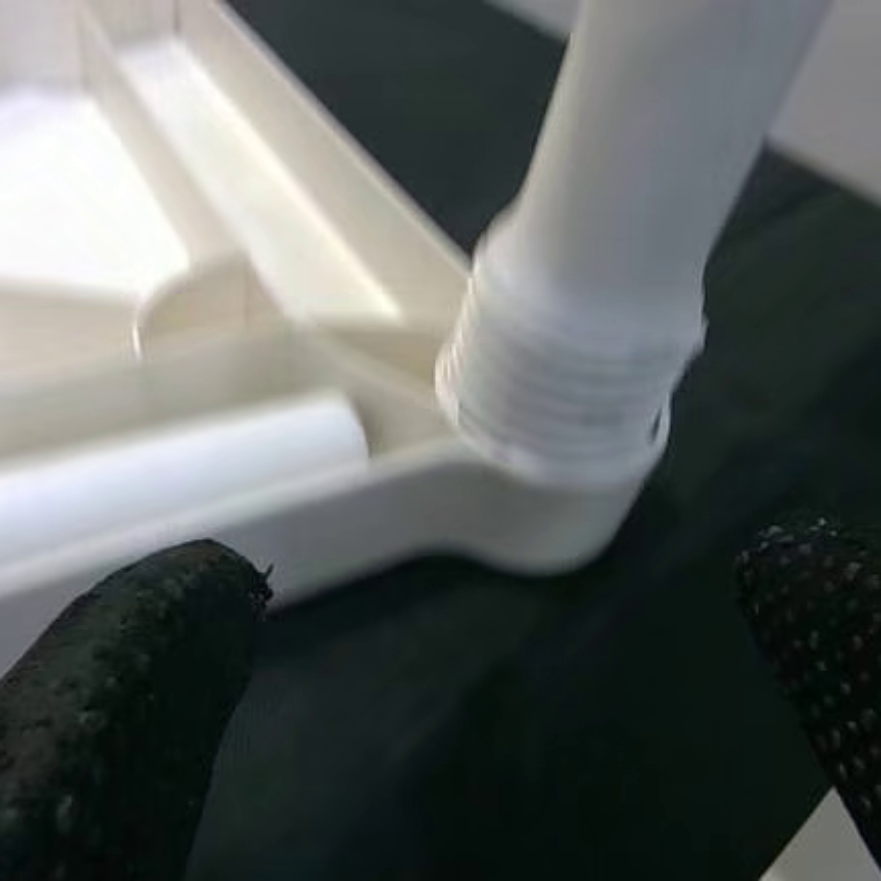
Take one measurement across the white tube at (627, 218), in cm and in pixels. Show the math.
True size: about 3.7 cm
Endpoints: (527, 181), (708, 249)
Size in pixels = sqrt((708 - 527)^2 + (249 - 181)^2) = 193 px
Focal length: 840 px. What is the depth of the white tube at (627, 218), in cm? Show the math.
Depth = focal length * true size / size in pixels = 840 * 3.7 / 193 = 16.1 cm
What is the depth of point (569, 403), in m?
0.173
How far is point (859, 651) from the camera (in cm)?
7.9
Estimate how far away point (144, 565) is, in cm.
8.4
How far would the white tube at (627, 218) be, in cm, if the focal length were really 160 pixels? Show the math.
Depth = focal length * true size / size in pixels = 160 * 3.7 / 193 = 3.1 cm
